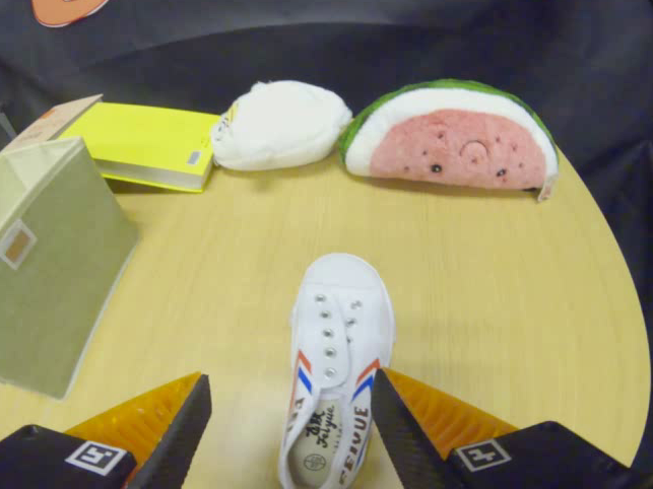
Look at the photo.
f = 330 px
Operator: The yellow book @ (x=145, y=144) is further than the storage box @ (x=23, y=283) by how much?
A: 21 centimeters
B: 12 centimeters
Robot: A: 21 centimeters
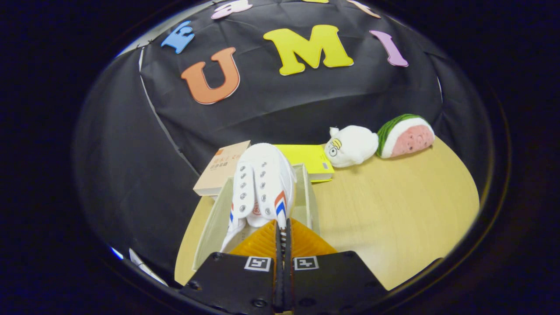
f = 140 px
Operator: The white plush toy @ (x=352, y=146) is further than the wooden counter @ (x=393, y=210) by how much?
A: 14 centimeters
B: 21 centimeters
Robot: A: 14 centimeters
